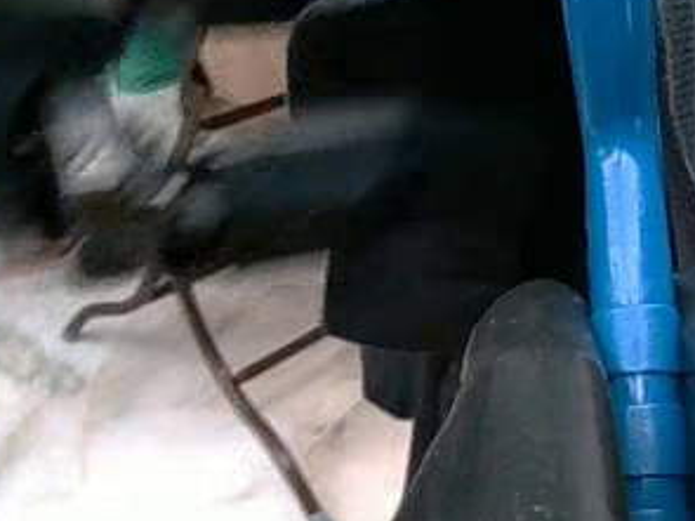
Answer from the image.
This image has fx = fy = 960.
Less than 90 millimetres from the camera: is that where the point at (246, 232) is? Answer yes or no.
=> No
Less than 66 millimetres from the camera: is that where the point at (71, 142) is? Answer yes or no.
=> No
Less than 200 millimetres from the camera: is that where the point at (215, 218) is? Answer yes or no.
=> Yes
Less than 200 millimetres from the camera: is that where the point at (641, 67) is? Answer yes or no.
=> Yes
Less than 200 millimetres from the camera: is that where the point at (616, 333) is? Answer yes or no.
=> Yes
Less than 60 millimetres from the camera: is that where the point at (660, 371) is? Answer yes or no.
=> No
